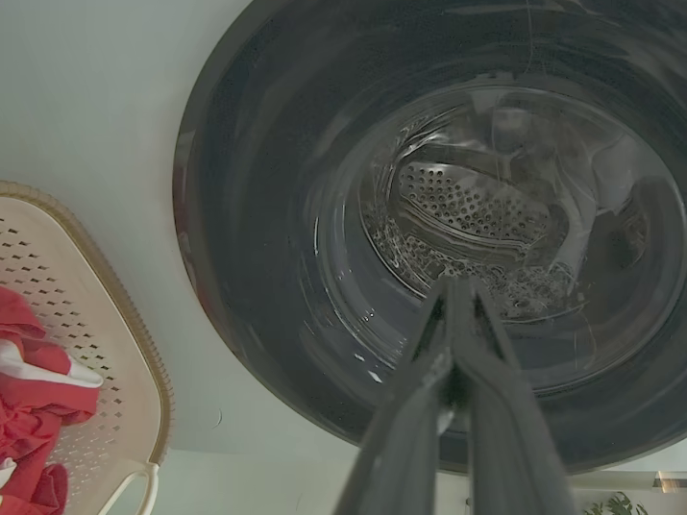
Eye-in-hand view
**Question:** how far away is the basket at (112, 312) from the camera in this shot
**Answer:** about 45.2 cm

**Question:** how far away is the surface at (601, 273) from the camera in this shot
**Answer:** about 35.8 cm

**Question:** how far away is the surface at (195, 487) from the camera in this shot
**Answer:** about 80.6 cm

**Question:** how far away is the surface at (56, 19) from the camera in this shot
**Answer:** about 36.1 cm

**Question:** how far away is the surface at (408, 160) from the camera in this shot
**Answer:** about 37.8 cm

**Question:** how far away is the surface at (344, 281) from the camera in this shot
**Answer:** about 43.3 cm

